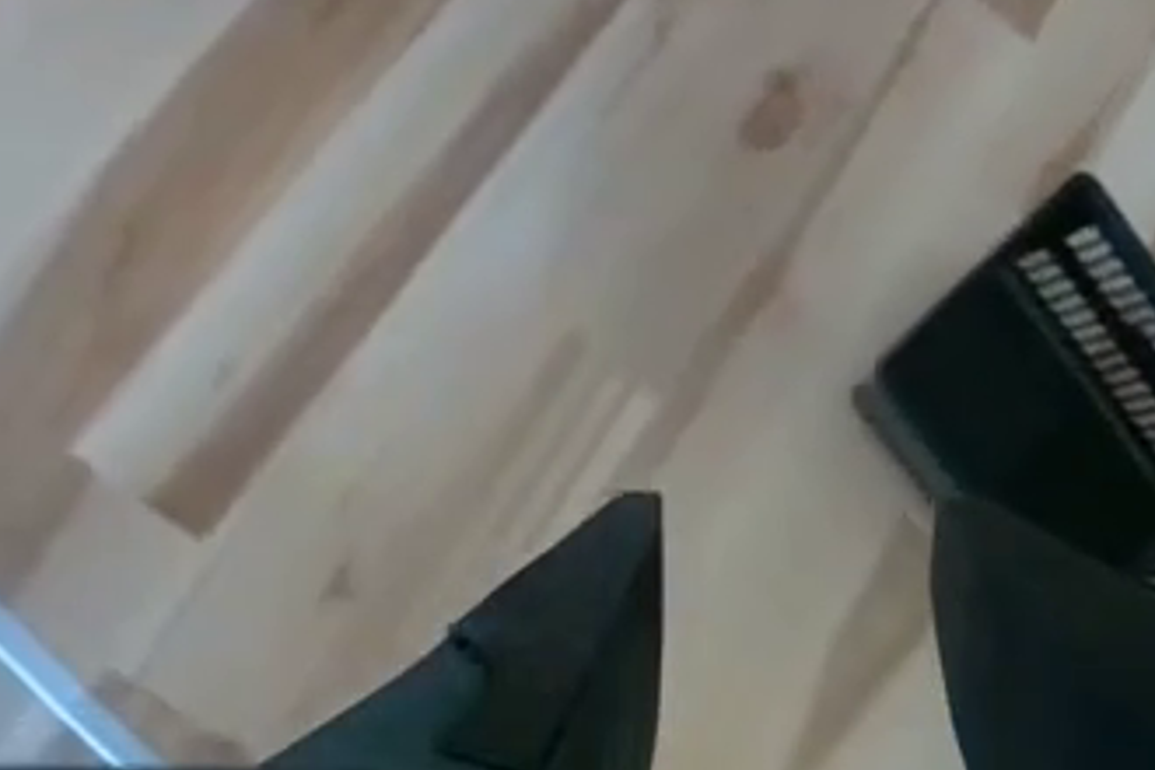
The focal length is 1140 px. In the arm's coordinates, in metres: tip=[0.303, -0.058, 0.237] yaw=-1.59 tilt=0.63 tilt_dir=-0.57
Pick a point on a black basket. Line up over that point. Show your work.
Black basket: at (1125, 397)
Spot straight below the gripper: (450, 554)
Gap right in the picture ≈ 0.246 m
Gap up in the picture ≈ 0.058 m
Picture right, in the arm's axes = (cos(yaw), sin(yaw)) = (cos(-1.59), sin(-1.59)) = (-0.019, -1.000)
Picture up, in the arm's axes = (-sin(yaw), cos(yaw)) = (1.000, -0.019)
Move = gap right × picture right + gap up × picture up = 0.246 × (-0.019, -1.000) + 0.058 × (1.000, -0.019) = (0.053, -0.247) m
Goal = tip + move = (0.303, -0.058) + (0.053, -0.247) = (0.356, -0.305) m
Distance to move = √(0.053² + (-0.247)²) = 0.253 m
Lined up before the move (within 0.02 m)? 0.253 ≥ 0.02, so no
